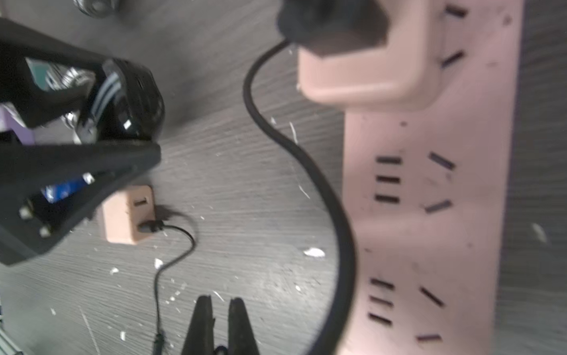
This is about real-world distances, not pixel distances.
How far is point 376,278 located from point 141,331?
0.233 meters

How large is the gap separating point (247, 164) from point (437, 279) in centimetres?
10.1

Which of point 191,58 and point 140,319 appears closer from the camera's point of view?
point 191,58

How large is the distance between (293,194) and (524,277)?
0.089 meters

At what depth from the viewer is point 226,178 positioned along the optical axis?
170 millimetres

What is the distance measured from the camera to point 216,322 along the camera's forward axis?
0.191 metres

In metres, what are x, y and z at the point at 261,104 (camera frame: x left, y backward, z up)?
(0.014, -0.152, 0.039)

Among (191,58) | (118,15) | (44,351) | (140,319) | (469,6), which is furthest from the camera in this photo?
(44,351)

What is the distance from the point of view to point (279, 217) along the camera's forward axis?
15.7 centimetres

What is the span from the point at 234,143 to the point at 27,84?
0.396ft

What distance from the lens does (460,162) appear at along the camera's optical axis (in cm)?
9.3

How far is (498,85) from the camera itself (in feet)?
0.286

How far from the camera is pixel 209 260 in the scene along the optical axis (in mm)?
187

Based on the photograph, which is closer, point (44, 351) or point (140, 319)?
point (140, 319)

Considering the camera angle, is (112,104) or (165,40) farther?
(165,40)

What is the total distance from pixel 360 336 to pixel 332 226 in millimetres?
45

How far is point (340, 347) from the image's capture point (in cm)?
11.8

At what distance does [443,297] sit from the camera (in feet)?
0.331

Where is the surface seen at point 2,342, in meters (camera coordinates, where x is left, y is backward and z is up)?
(0.625, -0.510, -0.345)

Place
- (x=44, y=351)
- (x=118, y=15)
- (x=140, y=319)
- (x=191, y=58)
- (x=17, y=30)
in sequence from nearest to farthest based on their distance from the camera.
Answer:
(x=17, y=30)
(x=191, y=58)
(x=118, y=15)
(x=140, y=319)
(x=44, y=351)

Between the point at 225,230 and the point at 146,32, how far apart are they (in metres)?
0.155

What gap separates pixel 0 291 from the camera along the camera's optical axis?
0.512 meters

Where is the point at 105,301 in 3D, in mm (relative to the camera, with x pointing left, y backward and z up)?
(194, -268, -126)
